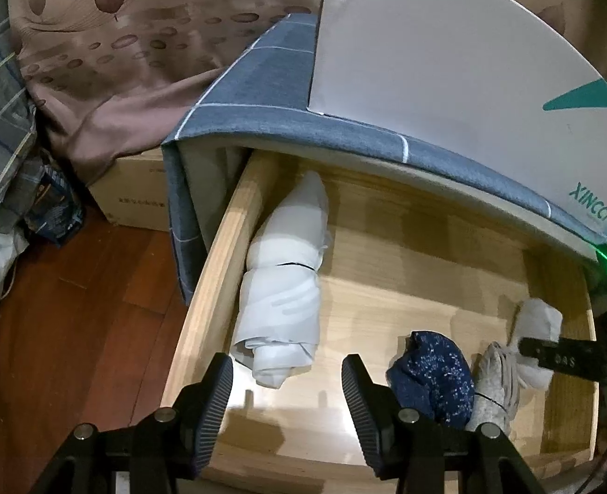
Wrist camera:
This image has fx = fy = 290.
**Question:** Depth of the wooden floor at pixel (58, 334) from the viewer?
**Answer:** 0.447 m

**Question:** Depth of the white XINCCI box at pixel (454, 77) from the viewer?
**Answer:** 0.120 m

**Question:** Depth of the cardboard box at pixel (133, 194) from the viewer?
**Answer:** 0.506 m

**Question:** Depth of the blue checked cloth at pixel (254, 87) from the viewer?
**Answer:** 0.172 m

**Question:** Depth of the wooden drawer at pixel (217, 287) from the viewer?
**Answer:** 0.166 m

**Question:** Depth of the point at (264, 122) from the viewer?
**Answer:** 0.144 m

